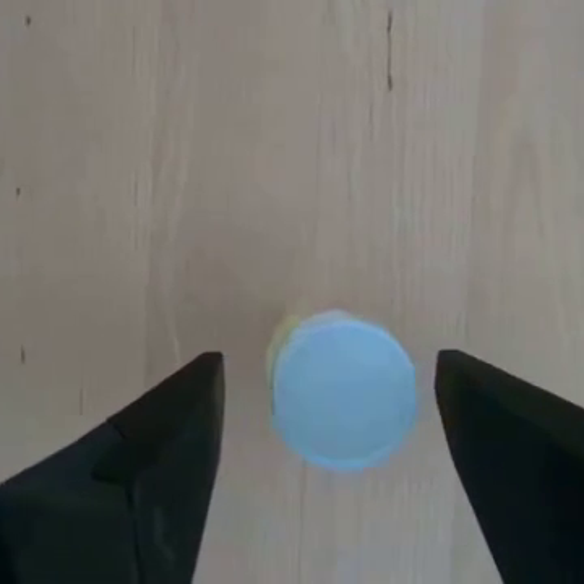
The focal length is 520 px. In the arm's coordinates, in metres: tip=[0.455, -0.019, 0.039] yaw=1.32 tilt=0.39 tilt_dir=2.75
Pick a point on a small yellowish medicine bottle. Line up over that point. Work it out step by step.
Small yellowish medicine bottle: at (344, 390)
Spot straight below the gripper: (333, 377)
Error right in the image ~ -0.001 m
Error up in the image ~ 0.001 m
Image right, in the arm's axes = (cos(yaw), sin(yaw)) = (cos(1.32), sin(1.32)) = (0.248, 0.969)
Image up, in the arm's axes = (-sin(yaw), cos(yaw)) = (-0.969, 0.248)
Move = error right * image right + error up * image up = -0.001 * (0.248, 0.969) + 0.001 * (-0.969, 0.248) = (-0.001, -0.001) m
Goal = tip + move = (0.455, -0.019) + (-0.001, -0.001) = (0.454, -0.020) m
Distance to move = sqrt((-0.001)**2 + (-0.001)**2) = 0.001 m
Lined up to begin with (within 0.02 m)? 0.001 < 0.02, so yes
